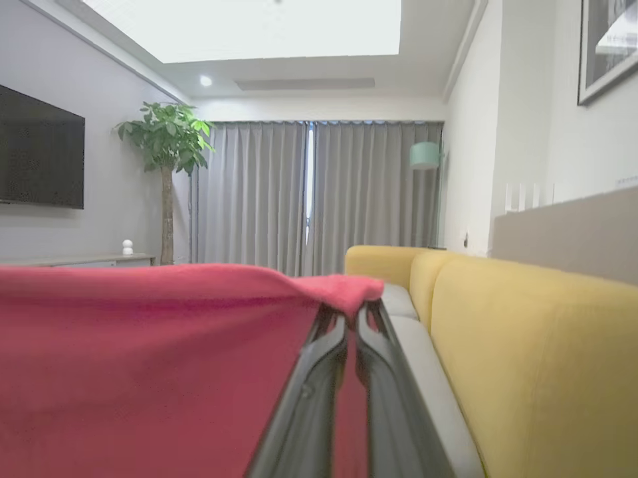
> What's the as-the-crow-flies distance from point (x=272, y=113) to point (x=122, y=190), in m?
1.795
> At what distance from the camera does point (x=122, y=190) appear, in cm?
316.3
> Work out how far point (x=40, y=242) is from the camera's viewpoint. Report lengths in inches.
94.9
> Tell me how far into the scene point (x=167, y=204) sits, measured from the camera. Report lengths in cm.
348.2
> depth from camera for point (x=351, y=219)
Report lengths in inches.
148.8
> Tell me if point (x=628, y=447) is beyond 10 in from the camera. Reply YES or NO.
YES
